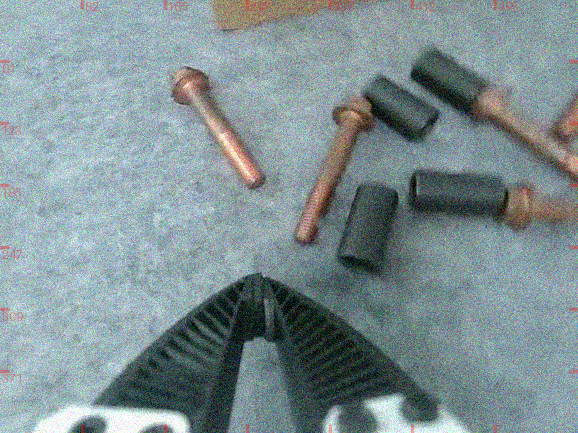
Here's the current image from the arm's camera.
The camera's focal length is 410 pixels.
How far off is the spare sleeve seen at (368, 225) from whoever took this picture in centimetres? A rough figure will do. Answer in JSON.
{"result_cm": 16}
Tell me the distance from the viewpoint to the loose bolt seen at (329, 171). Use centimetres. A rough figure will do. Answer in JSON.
{"result_cm": 18}
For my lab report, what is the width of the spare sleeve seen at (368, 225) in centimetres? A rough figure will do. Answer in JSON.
{"result_cm": 2}
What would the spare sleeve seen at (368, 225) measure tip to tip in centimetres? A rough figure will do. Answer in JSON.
{"result_cm": 4}
